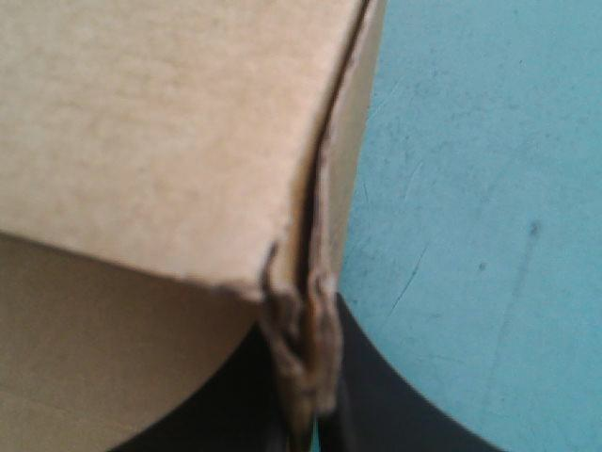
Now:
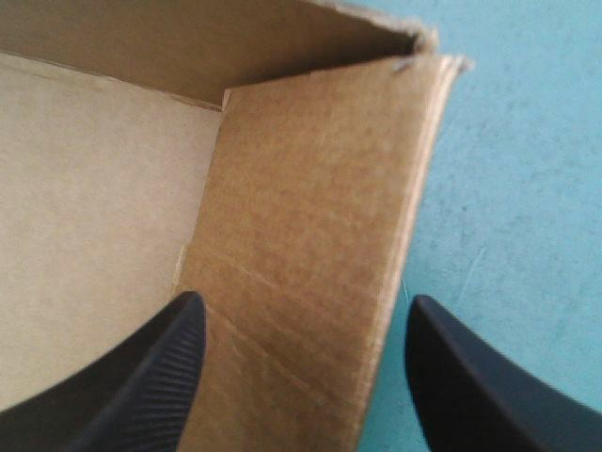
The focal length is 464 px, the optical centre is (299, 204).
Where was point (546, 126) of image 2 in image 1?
[461, 83]
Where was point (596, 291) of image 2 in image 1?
[500, 190]
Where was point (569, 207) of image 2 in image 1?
[479, 135]
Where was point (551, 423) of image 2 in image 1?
on the gripper
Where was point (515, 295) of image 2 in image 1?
[445, 193]
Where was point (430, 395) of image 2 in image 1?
on the gripper
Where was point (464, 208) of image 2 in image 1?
[407, 136]
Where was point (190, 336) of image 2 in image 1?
on the gripper
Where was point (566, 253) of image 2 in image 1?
[478, 165]
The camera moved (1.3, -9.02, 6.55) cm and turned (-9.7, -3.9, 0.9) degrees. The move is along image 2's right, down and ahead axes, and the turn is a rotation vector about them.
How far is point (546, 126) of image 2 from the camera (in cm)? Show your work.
In image 1: (461, 83)
Lens distortion: small
Corrected for the turn = (461, 83) rotated by (9.7, 3.9, -0.9) degrees = (506, -14)
Disparity in y = -14 - 126 = -140 px
Pixels from centre = -14 - 204 = -218 px
Depth = (focal length × move down - pixels from centre × move ahead) / disparity = (464 × (-9.02) - (-218) × 6.55) / (-140) = (-4185.28 - (-1427.9)) / (-140) = -2757.38 / (-140) = 19.7 cm
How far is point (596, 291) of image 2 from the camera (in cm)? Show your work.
In image 1: (500, 190)
Lens distortion: small
Corrected for the turn = (500, 190) rotated by (9.7, 3.9, -0.9) degrees = (543, 105)
Disparity in y = 105 - 291 = -186 px
Pixels from centre = 105 - 204 = -99 px
Depth = (focal length × move down - pixels from centre × move ahead) / disparity = (464 × (-9.02) - (-99) × 6.55) / (-186) = (-4185.28 - (-648.45)) / (-186) = -3536.83 / (-186) = 19.0 cm
